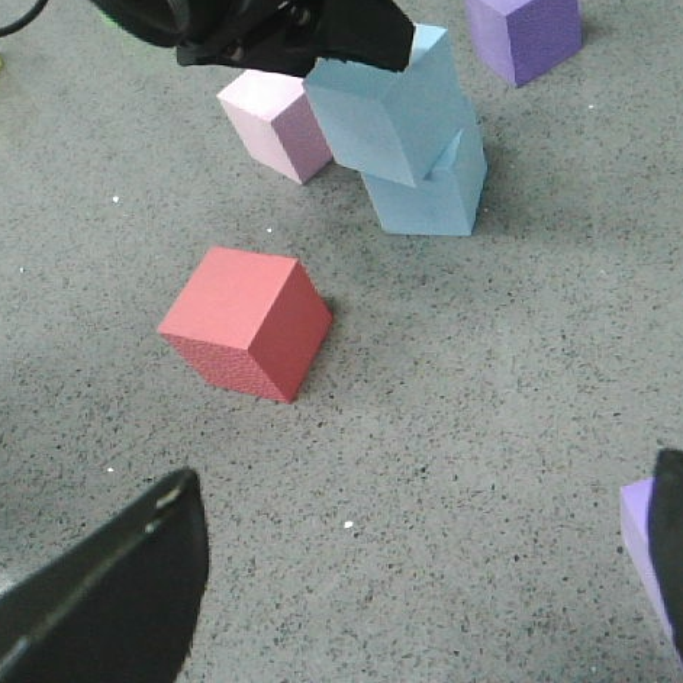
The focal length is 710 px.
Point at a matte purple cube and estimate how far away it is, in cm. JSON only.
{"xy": [527, 29], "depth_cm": 49.9}
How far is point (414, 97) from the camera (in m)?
0.38
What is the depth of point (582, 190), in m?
0.46
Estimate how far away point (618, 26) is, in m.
0.54
